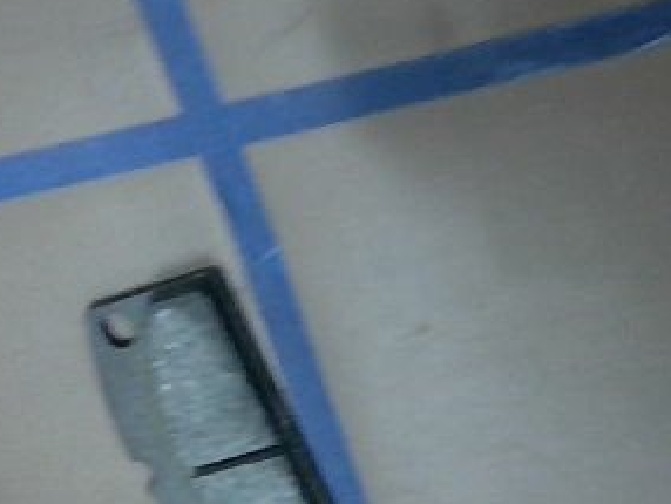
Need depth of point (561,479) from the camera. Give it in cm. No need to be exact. 27 centimeters
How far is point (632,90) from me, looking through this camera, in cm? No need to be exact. 23 centimeters
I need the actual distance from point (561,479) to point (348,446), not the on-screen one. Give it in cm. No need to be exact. 5 centimeters
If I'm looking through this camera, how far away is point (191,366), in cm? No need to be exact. 25 centimeters
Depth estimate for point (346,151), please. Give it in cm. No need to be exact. 24 centimeters
